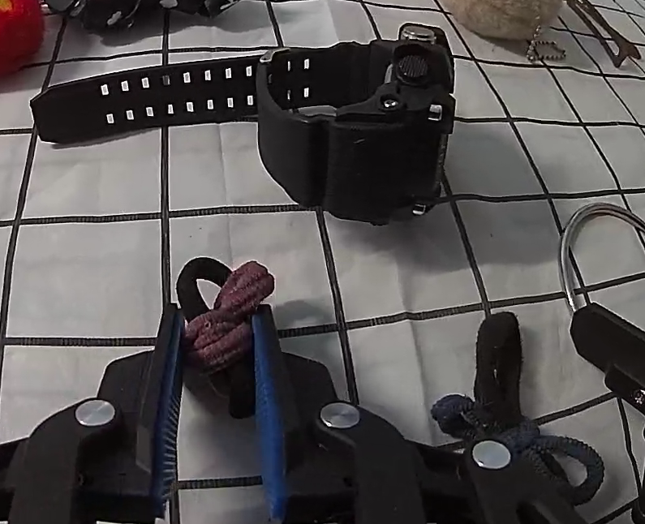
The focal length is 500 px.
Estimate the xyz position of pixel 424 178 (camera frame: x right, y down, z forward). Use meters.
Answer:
(0.027, -0.021, 0.127)

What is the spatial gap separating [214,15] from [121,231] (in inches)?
4.03

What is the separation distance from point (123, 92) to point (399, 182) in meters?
0.094

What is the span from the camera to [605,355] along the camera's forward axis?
5.33 inches

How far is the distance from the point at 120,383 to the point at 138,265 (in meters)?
0.054

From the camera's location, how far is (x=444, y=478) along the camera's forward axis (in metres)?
0.074

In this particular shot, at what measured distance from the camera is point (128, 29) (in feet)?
0.595

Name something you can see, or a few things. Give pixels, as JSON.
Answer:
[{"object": "purple hair tie", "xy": [230, 314]}]

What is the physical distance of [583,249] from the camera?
170 mm

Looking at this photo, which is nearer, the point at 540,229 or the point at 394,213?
the point at 394,213

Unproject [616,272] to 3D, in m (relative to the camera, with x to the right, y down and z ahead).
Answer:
(0.115, 0.008, 0.169)

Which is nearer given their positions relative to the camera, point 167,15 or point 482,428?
point 482,428

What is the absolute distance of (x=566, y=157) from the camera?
19.3 cm

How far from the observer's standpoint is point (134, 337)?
0.124m

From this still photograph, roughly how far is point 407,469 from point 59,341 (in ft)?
0.312

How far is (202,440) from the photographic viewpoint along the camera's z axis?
115 millimetres

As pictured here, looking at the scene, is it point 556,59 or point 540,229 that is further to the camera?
point 556,59

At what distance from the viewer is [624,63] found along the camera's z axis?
0.821 ft
